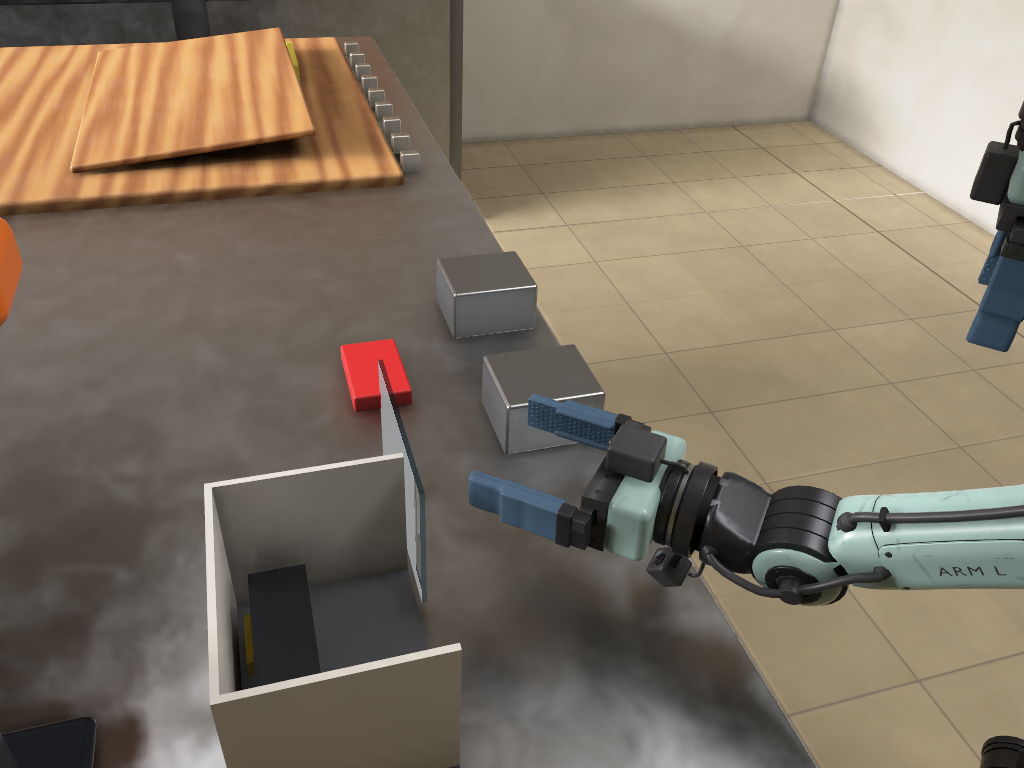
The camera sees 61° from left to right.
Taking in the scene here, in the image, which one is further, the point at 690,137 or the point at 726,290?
the point at 690,137

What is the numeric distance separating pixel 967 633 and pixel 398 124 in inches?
61.44

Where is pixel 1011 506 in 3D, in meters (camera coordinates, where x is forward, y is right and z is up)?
(0.491, 0.282, -0.069)

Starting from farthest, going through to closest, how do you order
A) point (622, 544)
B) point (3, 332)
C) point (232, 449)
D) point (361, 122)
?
1. point (361, 122)
2. point (3, 332)
3. point (232, 449)
4. point (622, 544)

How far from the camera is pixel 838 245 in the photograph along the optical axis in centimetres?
331.9

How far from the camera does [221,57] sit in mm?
1651

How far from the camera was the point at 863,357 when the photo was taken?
269.7 cm

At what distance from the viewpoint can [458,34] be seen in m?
2.895

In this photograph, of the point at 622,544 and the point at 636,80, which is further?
the point at 636,80

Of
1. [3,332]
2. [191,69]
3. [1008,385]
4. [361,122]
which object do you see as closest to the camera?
[3,332]

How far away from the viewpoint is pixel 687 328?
109.70 inches

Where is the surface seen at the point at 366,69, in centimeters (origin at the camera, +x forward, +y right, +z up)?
(174.3, -29.2, 63.0)

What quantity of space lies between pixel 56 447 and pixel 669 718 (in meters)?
0.608

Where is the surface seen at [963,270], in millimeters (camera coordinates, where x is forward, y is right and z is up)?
(3199, 1661, 418)

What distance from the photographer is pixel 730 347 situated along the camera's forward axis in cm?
270.8

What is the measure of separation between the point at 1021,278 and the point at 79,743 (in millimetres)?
707

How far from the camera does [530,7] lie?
12.225 ft

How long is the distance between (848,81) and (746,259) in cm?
156.1

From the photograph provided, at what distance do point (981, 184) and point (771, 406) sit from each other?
189.9cm

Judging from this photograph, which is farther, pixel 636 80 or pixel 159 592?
pixel 636 80

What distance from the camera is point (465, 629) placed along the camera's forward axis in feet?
2.218

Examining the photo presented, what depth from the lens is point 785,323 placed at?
111.77 inches

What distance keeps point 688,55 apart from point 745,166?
617mm
